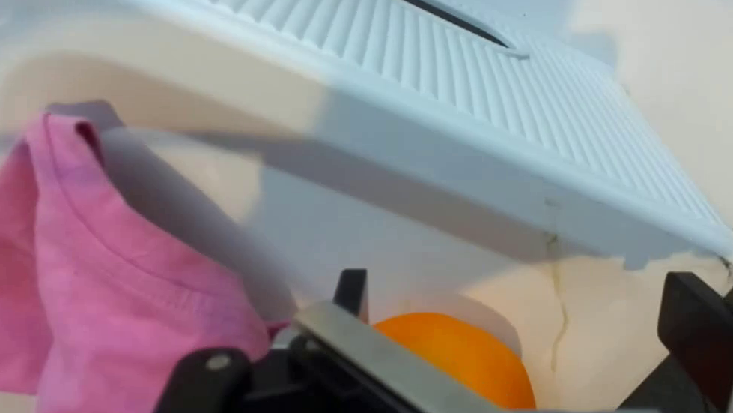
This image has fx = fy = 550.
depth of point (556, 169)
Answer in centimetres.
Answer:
Approximately 16.6 cm.
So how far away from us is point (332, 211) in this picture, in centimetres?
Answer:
The depth is 18.6 cm.
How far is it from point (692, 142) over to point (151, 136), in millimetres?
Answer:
It comes to 308 mm.
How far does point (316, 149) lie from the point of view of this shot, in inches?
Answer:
I'd say 6.7 in.
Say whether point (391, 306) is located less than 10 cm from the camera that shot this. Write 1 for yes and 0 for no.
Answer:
0
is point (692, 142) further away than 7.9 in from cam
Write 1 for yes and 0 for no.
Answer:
1
